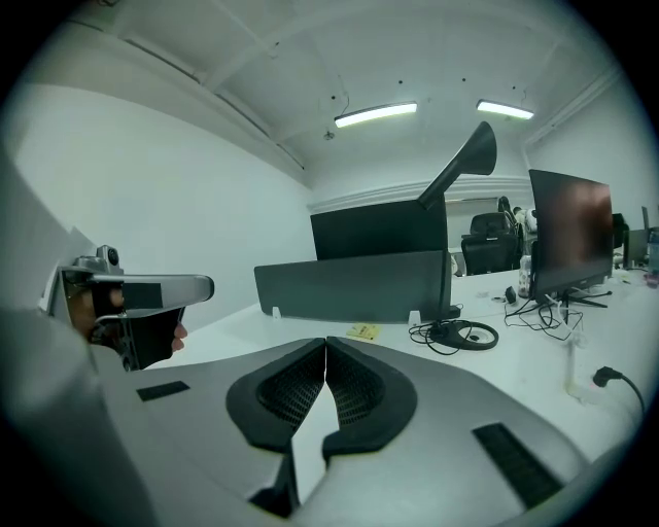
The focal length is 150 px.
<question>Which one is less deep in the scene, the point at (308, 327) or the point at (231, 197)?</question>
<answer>point at (308, 327)</answer>
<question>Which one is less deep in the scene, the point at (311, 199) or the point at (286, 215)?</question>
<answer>point at (286, 215)</answer>
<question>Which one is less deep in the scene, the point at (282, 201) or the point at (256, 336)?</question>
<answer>point at (256, 336)</answer>
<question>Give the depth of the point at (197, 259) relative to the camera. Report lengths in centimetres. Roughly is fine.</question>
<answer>114</answer>
